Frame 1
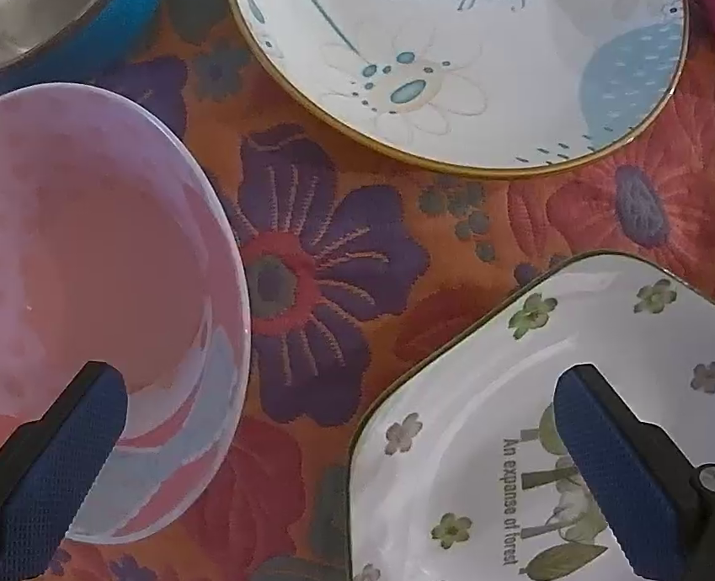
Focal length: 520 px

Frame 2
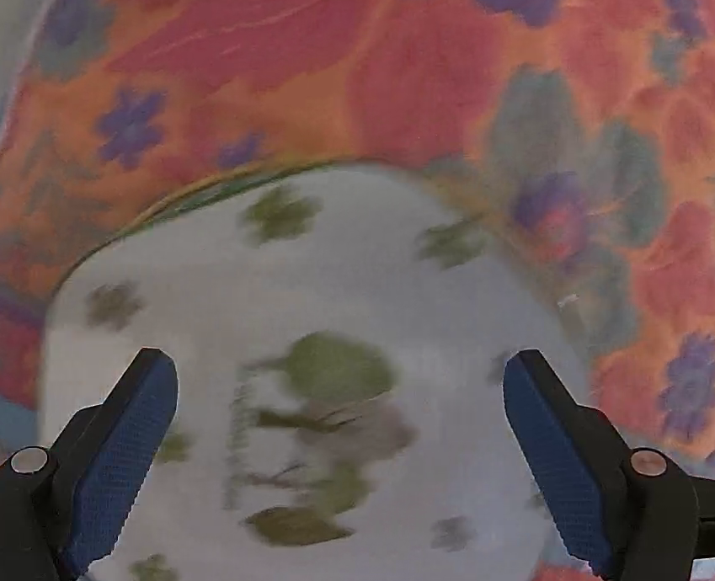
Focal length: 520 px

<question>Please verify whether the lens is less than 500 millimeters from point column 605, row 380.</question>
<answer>Yes</answer>
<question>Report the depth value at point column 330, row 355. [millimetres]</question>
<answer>184 millimeters</answer>
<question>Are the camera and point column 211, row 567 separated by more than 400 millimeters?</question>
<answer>No</answer>
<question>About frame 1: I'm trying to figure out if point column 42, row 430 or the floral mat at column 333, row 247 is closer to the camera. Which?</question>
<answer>Point column 42, row 430</answer>
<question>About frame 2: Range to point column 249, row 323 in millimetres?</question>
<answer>179 millimeters</answer>
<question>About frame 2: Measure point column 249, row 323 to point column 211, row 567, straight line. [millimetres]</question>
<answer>103 millimeters</answer>
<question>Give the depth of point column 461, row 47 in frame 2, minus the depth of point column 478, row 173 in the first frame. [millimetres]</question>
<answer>27 millimeters</answer>
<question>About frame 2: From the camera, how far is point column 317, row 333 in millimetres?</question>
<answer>183 millimeters</answer>
